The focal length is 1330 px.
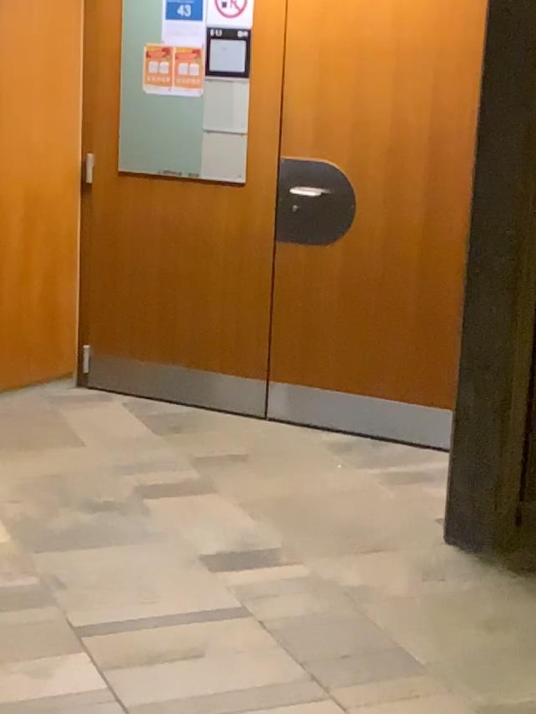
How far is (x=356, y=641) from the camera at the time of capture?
3.59 metres

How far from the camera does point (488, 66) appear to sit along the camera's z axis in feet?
13.3

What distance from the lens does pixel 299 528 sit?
4.46 metres

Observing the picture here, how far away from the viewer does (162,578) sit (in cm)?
395

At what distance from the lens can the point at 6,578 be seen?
12.7ft
